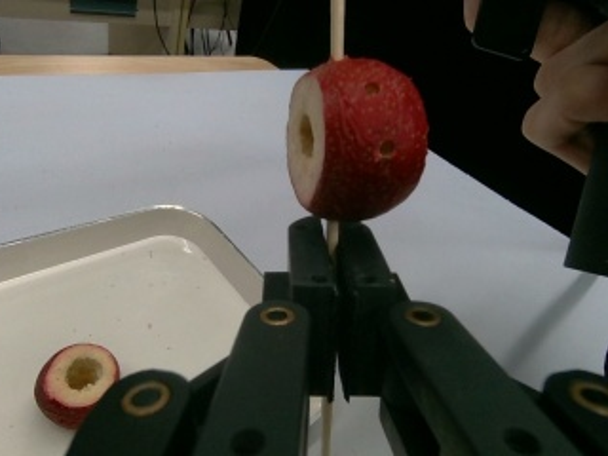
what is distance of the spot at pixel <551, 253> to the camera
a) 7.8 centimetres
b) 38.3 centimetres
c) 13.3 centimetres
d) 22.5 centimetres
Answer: b
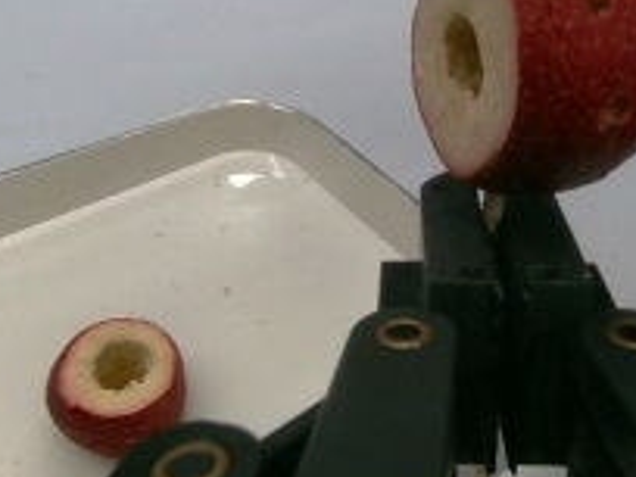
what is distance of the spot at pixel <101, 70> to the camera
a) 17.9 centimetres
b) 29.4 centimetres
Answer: b
